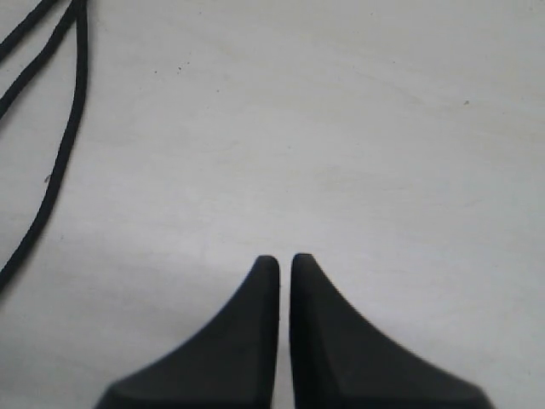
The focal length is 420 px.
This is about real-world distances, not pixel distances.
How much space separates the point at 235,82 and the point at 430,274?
0.179 meters

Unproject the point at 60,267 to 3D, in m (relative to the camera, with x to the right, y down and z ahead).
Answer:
(-0.125, 0.047, 0.251)

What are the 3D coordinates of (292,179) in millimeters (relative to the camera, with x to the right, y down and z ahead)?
(14, -5, 274)

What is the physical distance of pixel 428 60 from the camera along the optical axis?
303 mm

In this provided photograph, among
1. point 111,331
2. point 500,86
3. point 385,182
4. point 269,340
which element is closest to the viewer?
point 269,340

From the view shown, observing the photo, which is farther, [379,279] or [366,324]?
[379,279]

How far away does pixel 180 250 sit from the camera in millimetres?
259

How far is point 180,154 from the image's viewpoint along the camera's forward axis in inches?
10.75

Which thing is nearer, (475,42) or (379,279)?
(379,279)

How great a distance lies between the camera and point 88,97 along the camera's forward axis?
0.278 meters

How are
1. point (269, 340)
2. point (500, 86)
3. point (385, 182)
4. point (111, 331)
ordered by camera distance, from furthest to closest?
point (500, 86) → point (385, 182) → point (111, 331) → point (269, 340)

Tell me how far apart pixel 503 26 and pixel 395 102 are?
0.351 feet

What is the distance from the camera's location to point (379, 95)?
11.55 inches

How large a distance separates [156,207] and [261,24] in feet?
0.489

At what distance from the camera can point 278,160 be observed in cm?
27.7

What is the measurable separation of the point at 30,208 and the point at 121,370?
0.111 meters

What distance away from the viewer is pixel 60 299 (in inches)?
9.72

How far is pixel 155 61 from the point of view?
0.944 ft

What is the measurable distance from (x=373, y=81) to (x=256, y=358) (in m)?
0.262

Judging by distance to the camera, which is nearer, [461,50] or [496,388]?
[496,388]

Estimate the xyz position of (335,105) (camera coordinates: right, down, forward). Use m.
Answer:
(0.044, -0.057, 0.289)

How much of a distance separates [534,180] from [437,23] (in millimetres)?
131

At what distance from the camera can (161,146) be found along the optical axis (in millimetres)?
274
